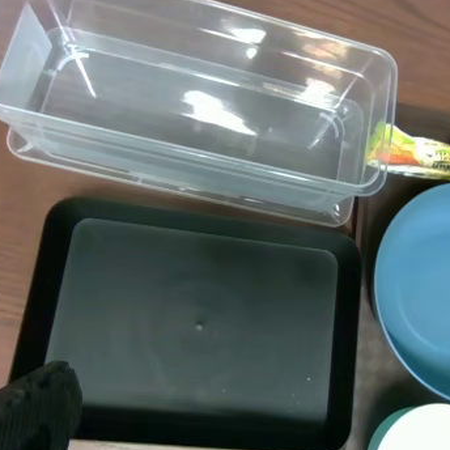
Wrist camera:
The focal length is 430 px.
Q: Measured only along the gripper's pointing direction, how far away from the fingertips is the black tray at pixel (192, 308)? Round it.
A: 24cm
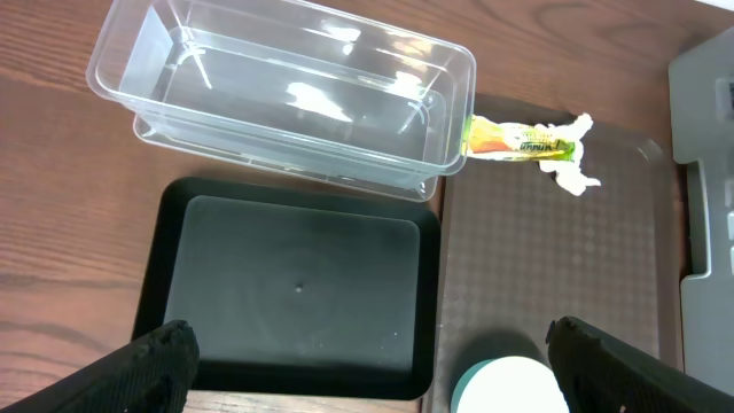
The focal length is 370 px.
Q: Measured only along the gripper's pointing direction, how far away from the fingertips is the black tray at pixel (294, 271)? Round it.
A: 24cm
